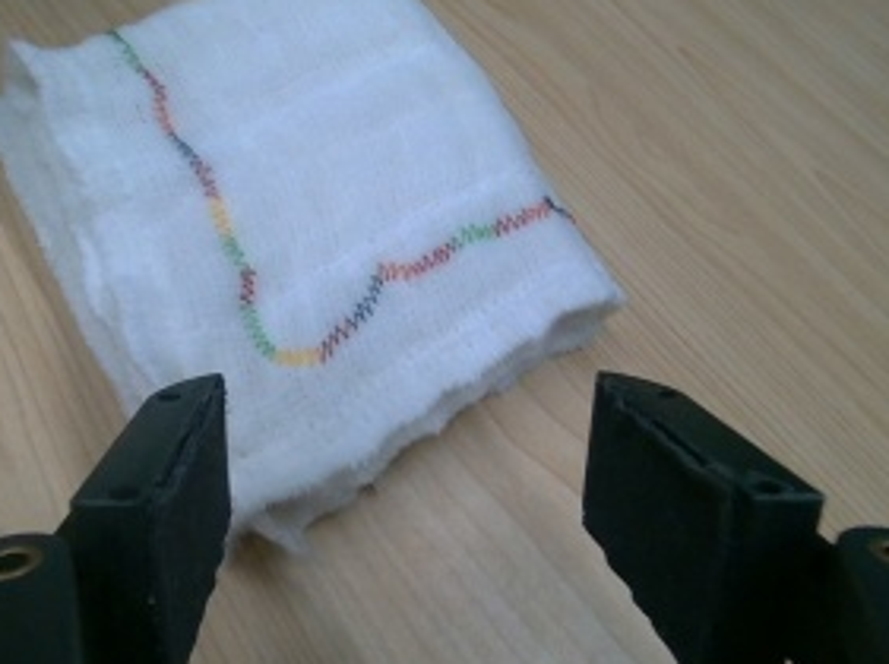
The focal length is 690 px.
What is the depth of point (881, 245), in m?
0.25
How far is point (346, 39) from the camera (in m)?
0.19
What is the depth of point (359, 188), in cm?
17.1
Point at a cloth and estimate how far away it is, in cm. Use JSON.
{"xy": [311, 238], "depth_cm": 16.3}
